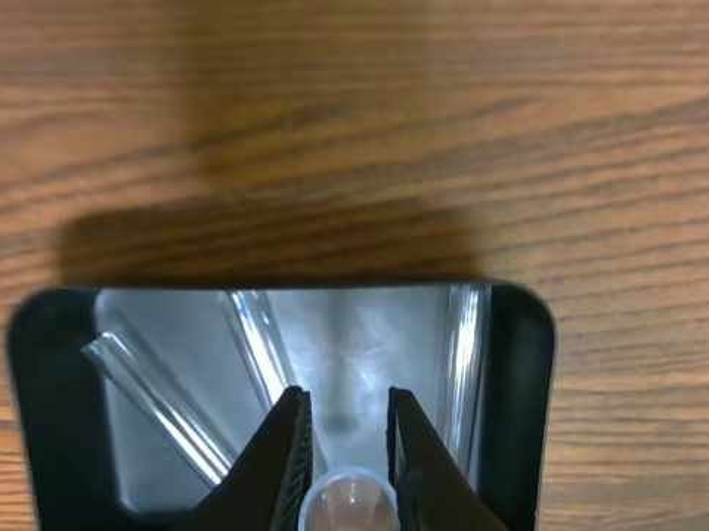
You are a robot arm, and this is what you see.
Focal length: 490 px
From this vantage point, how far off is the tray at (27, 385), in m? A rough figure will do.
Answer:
~0.16 meters.
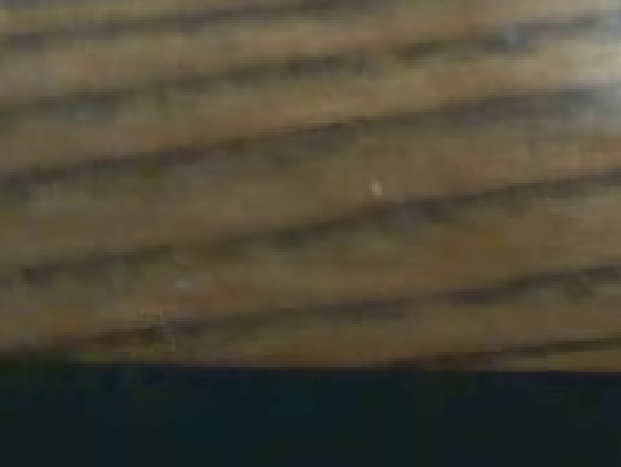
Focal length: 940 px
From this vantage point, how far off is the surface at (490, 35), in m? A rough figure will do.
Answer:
~0.09 meters.
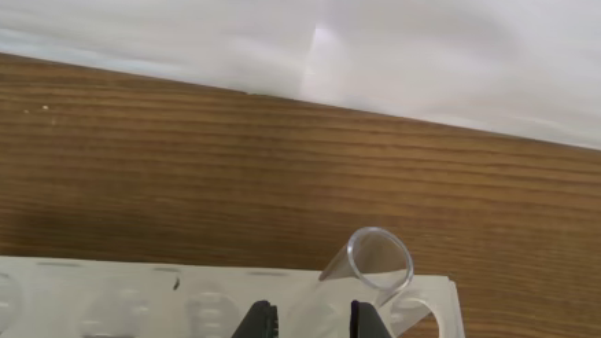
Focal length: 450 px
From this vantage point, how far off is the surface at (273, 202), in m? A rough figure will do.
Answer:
~0.25 meters.
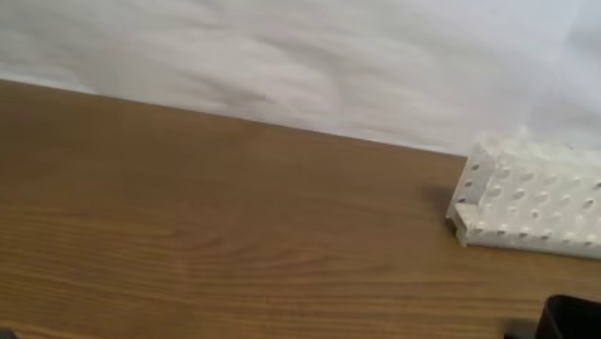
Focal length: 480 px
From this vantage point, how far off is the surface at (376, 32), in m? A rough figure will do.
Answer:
~0.59 meters.
